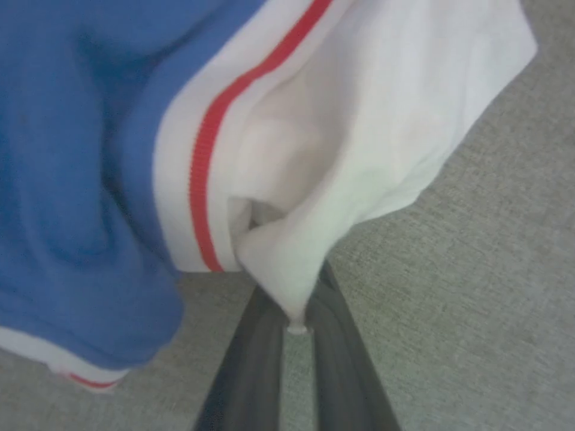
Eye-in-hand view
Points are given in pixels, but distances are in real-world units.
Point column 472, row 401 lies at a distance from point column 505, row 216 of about 7 cm.
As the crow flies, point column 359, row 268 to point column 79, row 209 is 8 cm.
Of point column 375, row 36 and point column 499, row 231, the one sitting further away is point column 499, row 231.
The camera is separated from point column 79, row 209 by 6 cm.
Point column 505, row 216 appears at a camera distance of 10 cm.
